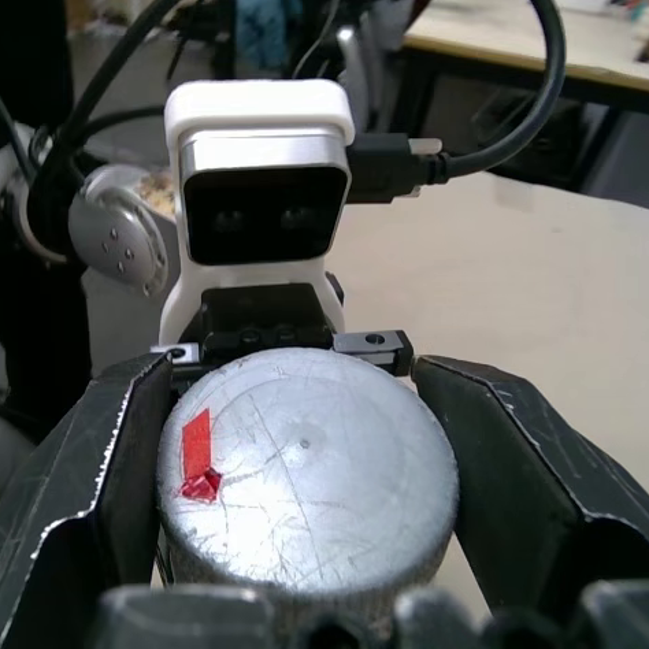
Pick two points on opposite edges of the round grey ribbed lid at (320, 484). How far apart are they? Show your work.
True size ≈ 4.4 cm
Edge pixels: (157, 482), (456, 487)
Size in pixels = √((456 − 157)² + (487 − 482)²) = 299 px
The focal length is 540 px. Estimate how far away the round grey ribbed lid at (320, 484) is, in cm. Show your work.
Depth = focal length × true size / size in pixels = 540 × 4.4 / 299 = 7.9 cm
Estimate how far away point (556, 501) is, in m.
0.062
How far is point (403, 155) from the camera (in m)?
0.157
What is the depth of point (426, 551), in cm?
7.1
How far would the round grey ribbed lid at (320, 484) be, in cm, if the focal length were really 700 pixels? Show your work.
Depth = focal length × true size / size in pixels = 700 × 4.4 / 299 = 10.3 cm
